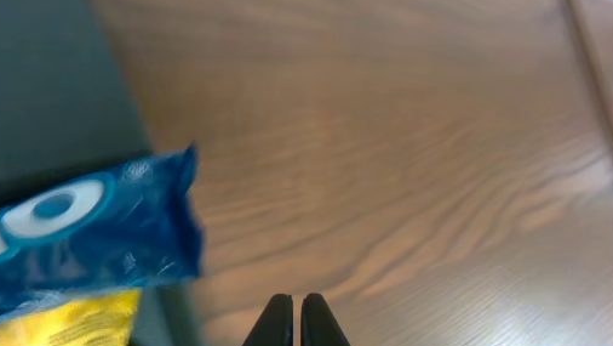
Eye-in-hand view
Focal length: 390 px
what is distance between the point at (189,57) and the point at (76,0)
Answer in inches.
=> Just about 2.9 inches.
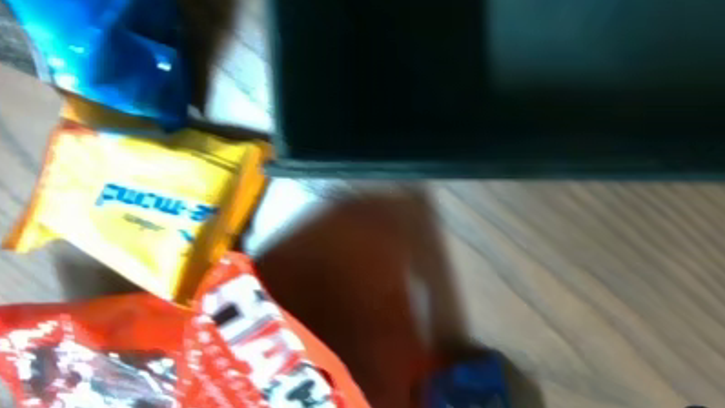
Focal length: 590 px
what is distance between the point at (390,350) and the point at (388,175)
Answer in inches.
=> Just about 4.6 inches.
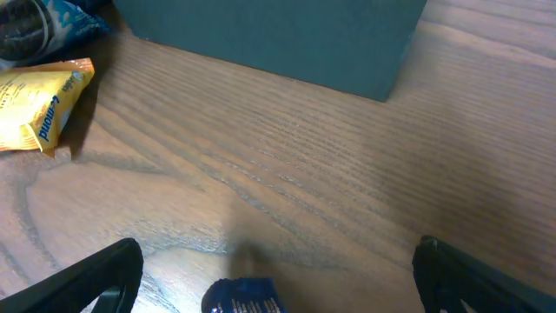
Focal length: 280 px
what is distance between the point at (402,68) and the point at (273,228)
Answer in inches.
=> Just about 5.6 inches.
